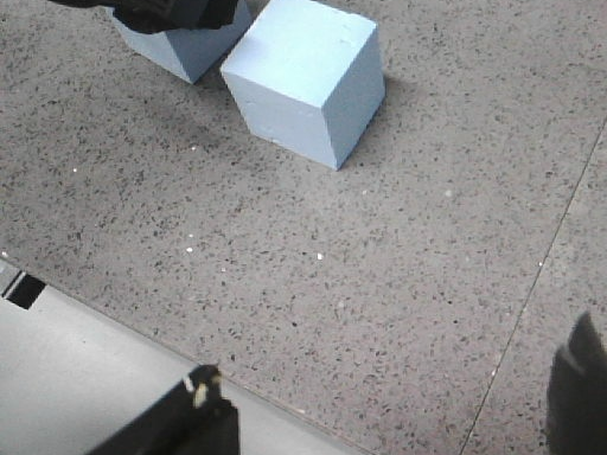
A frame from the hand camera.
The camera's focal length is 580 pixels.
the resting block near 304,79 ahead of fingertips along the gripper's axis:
20.4 cm
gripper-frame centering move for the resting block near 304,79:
4.0 cm to the left; 4.5 cm up
